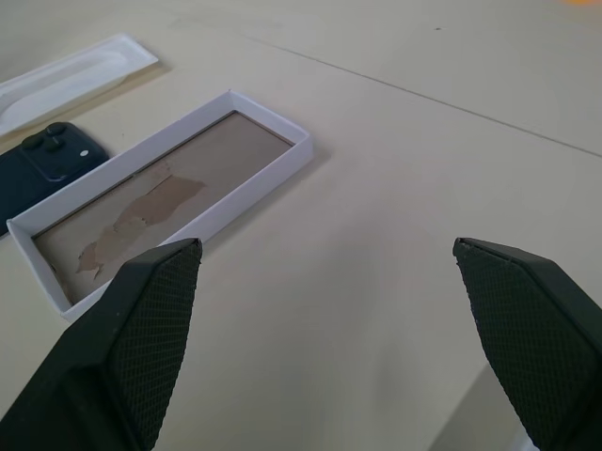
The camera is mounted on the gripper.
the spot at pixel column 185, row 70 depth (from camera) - 348 millimetres
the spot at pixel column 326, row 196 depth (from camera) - 219 millimetres
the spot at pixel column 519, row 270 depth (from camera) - 74 millimetres
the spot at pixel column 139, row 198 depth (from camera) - 249 millimetres
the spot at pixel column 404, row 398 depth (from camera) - 147 millimetres
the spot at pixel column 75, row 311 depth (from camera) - 188 millimetres
